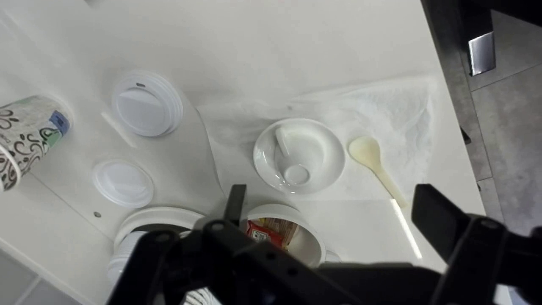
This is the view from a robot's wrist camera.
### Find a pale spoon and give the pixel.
(369, 154)

